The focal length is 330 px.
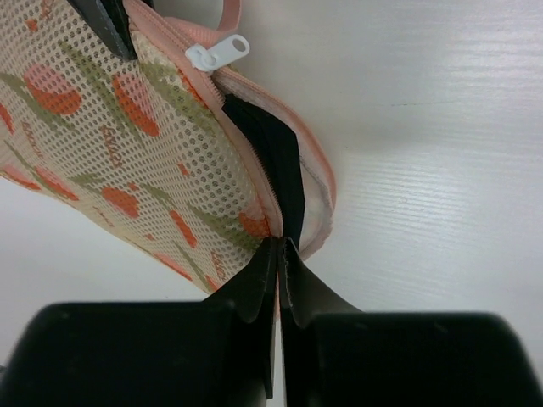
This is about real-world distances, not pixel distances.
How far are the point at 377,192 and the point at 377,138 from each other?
1.24 inches

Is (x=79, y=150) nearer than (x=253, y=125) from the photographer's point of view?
No

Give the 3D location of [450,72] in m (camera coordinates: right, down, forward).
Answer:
(0.081, -0.058, 0.155)

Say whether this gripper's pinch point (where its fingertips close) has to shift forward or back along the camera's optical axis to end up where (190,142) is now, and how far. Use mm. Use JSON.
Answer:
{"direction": "back", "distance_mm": 22}

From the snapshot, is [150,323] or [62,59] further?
[62,59]

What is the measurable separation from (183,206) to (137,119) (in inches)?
1.61

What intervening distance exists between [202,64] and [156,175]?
5.8cm

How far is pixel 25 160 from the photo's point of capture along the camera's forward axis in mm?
195

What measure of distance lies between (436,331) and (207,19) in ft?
0.65

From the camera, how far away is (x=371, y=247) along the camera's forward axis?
0.21 meters

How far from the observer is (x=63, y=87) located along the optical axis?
14.4cm

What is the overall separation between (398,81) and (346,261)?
114mm

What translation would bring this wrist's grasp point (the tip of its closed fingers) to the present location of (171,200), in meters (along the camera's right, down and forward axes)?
(-0.048, -0.019, 0.005)

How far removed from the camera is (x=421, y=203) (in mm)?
187

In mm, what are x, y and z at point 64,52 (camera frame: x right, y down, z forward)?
(-85, -59, 136)

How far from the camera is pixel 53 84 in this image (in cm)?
14.5

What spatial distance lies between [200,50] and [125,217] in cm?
11.1

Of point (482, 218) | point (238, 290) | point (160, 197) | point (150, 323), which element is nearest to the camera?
point (150, 323)

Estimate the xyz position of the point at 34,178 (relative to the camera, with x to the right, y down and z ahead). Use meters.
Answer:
(-0.149, -0.013, 0.208)

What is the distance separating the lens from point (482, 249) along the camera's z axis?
187 mm

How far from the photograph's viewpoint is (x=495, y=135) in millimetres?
160

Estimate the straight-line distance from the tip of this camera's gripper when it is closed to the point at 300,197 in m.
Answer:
0.02

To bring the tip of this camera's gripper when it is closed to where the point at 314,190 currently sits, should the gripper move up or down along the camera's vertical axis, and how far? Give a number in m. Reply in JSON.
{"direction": "up", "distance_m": 0.024}

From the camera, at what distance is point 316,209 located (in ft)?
0.60

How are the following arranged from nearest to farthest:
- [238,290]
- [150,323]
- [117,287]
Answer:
1. [150,323]
2. [238,290]
3. [117,287]

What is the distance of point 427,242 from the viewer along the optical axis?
19.6 cm
